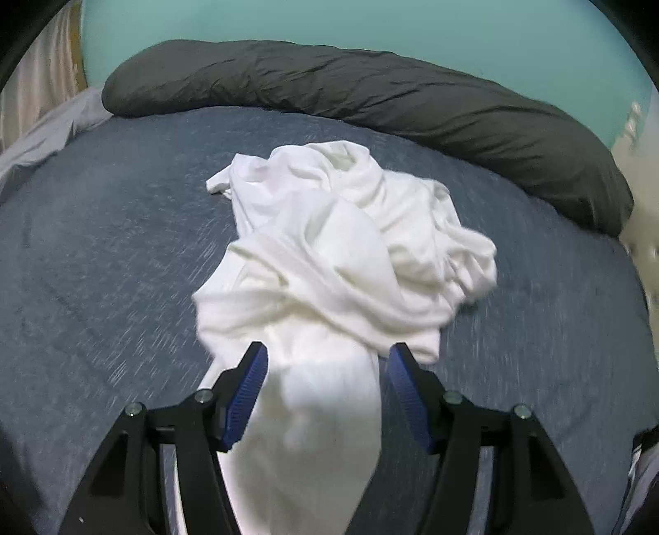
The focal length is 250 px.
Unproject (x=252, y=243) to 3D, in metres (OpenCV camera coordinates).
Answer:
(-0.052, -0.025, 0.174)

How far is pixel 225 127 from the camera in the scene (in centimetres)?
40.3

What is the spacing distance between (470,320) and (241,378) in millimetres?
216

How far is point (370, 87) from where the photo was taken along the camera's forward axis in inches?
16.20

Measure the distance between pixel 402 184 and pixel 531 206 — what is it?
415 mm

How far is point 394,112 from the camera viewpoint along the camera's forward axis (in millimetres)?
423

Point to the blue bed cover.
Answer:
(103,268)

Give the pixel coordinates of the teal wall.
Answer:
[329,20]

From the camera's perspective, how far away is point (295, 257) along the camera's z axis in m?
0.164

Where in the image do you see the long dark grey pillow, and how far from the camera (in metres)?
(370, 95), 0.416 metres

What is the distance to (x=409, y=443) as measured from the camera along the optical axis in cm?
14.4

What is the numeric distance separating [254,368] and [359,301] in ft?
0.250

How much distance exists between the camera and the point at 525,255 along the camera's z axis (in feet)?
0.965

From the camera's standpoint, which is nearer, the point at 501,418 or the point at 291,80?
the point at 501,418

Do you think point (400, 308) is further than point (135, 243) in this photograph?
No

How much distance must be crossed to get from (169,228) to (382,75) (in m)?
0.504

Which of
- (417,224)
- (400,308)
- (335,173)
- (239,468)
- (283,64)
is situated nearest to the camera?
(239,468)

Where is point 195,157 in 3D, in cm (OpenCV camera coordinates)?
(-20.4, -18.8, 32.7)

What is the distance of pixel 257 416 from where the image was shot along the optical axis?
0.122 m

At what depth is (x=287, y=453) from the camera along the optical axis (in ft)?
0.375
